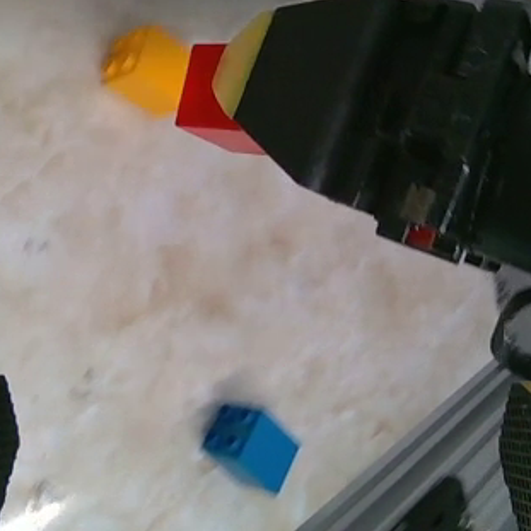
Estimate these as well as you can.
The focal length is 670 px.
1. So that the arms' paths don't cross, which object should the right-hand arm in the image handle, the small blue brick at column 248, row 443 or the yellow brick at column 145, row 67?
The small blue brick
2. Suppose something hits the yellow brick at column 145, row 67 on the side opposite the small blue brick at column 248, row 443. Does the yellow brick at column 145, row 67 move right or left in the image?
Right
